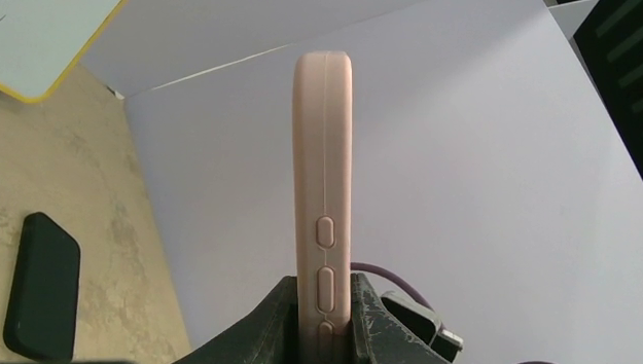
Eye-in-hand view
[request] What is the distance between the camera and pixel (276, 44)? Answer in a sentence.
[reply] In this image, the depth of pixel (276, 44) is roughly 93.8cm.
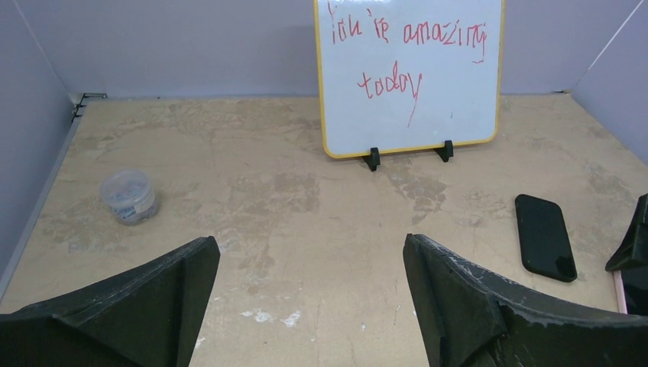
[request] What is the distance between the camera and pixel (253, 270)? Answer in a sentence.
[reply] In this image, the depth of pixel (253, 270) is roughly 43.0cm.
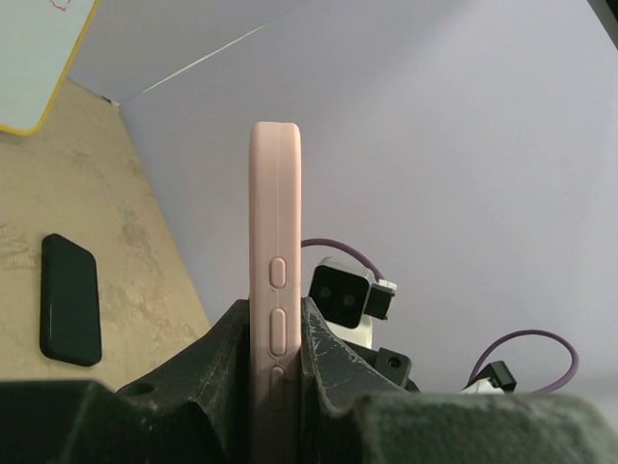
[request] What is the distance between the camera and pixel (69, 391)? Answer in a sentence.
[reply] In this image, the depth of pixel (69, 391) is roughly 3.2cm.
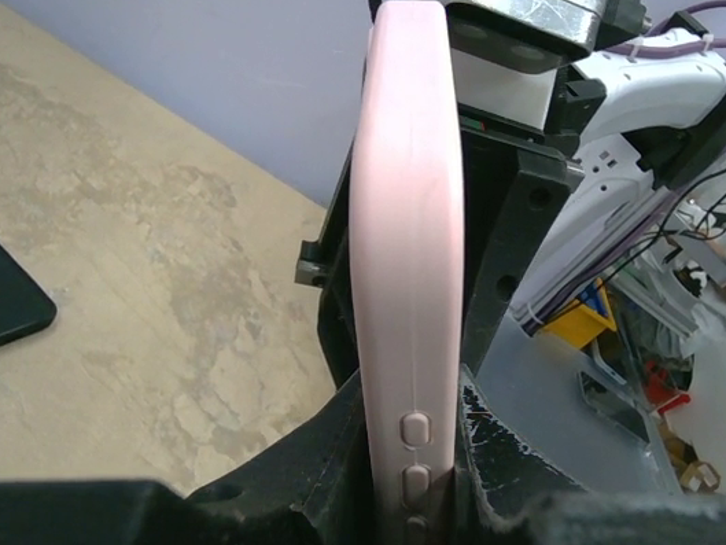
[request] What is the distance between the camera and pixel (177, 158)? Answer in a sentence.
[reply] In this image, the depth of pixel (177, 158) is roughly 69.5cm.
